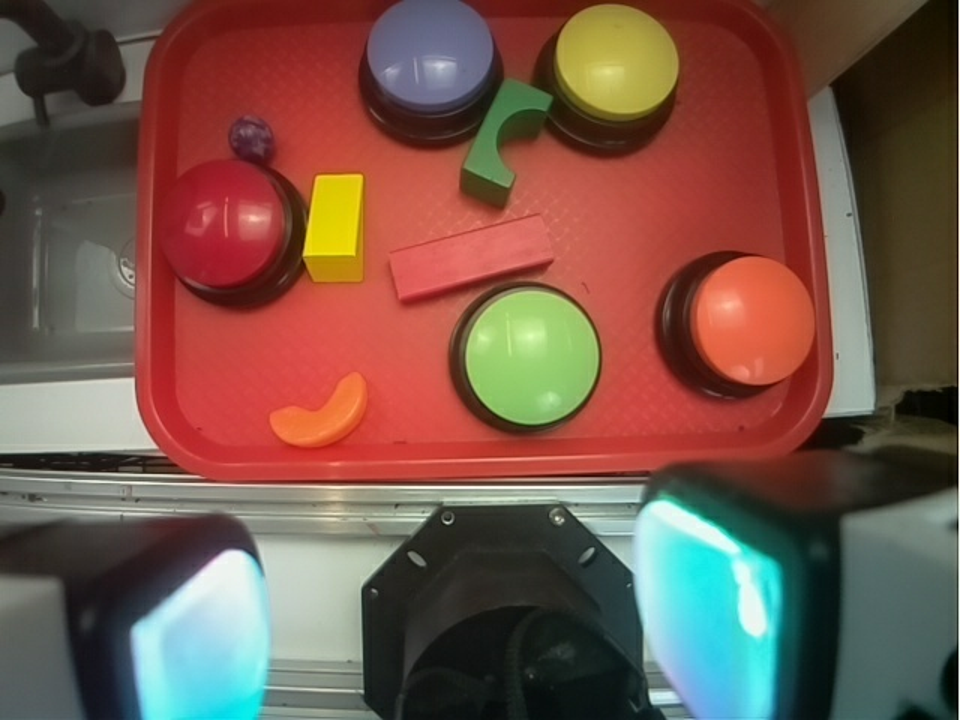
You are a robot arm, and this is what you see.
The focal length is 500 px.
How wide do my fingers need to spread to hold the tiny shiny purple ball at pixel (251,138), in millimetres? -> It's about 26 millimetres across.
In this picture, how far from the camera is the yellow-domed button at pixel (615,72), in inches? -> 10.7 inches or so.
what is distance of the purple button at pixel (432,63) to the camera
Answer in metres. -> About 0.271 metres.
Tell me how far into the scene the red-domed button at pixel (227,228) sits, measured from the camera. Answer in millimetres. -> It's about 267 millimetres away.
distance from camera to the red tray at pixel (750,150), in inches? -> Roughly 12.2 inches.
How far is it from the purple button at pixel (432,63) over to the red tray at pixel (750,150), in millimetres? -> 211 millimetres
